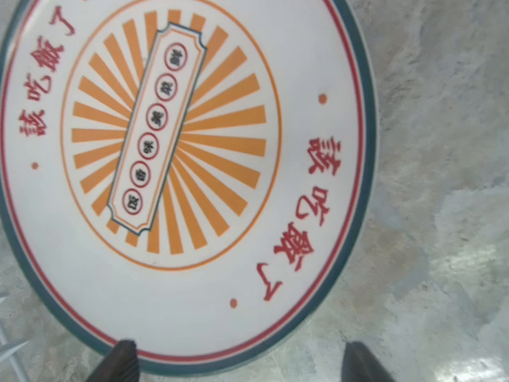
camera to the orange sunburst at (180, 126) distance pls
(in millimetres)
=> That's 156 mm.
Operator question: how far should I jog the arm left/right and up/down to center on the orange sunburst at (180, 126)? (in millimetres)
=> Translate 24 mm left and 29 mm up.
